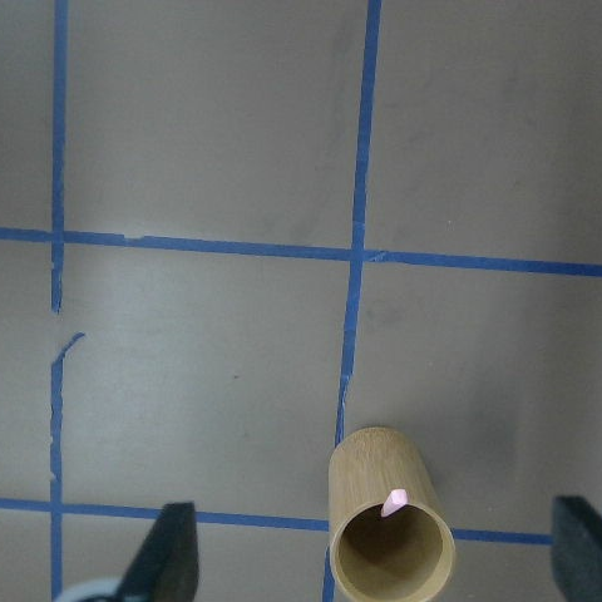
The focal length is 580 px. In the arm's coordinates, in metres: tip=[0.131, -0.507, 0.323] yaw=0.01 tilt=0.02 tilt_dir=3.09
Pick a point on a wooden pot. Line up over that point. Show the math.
Wooden pot: pixel (393, 541)
Spot straight below the gripper: (350, 334)
Offset right in the image: about 0.029 m
Offset up in the image: about -0.153 m
Image right, in the arm's axes = (cos(yaw), sin(yaw)) = (cos(0.01), sin(0.01)) = (1.000, 0.010)
Image up, in the arm's axes = (-sin(yaw), cos(yaw)) = (-0.010, 1.000)
Move = offset right * image right + offset up * image up = 0.029 * (1.000, 0.010) + (-0.153) * (-0.010, 1.000) = (0.031, -0.153) m
New position = tip + move = (0.131, -0.507) + (0.031, -0.153) = (0.162, -0.660) m
Distance to move = sqrt(0.031^2 + (-0.153)^2) = 0.156 m
Lined up before the move (within 0.02 m)? 0.156 >= 0.02, so no
